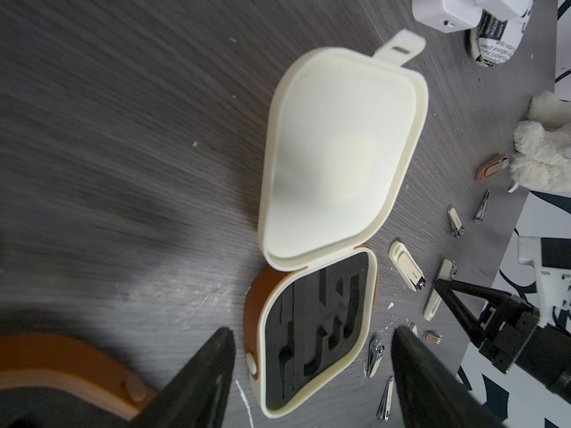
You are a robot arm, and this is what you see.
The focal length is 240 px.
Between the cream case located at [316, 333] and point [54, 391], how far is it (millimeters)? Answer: 128 millimeters
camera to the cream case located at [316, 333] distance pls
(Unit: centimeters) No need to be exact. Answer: Estimated at 17 centimeters.
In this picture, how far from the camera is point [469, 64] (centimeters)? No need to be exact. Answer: Roughly 23 centimeters.
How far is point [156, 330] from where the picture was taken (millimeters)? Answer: That's 124 millimeters.
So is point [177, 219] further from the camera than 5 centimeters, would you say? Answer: yes
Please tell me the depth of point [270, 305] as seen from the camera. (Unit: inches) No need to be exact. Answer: Roughly 5 inches.
